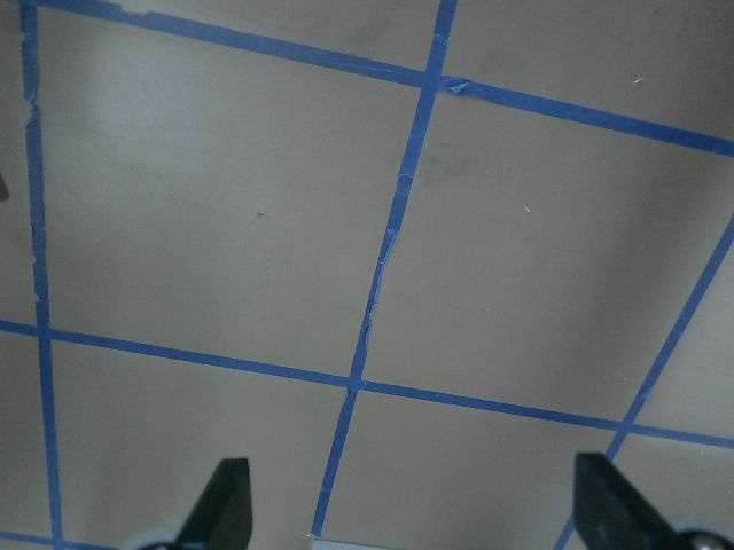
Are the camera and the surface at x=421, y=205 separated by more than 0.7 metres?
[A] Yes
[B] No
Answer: B
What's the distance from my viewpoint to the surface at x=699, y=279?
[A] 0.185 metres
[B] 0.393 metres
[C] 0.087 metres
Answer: B
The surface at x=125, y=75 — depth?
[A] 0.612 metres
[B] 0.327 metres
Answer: B
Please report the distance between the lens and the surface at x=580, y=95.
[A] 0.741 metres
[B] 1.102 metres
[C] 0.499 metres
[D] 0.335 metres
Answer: D
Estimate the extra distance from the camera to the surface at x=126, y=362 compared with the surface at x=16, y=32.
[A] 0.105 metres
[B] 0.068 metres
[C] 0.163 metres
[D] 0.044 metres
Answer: A
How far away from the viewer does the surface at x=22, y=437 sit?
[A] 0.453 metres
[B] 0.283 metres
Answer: A
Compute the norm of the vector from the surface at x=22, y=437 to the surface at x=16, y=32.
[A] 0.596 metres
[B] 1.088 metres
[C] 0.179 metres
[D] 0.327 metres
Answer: D
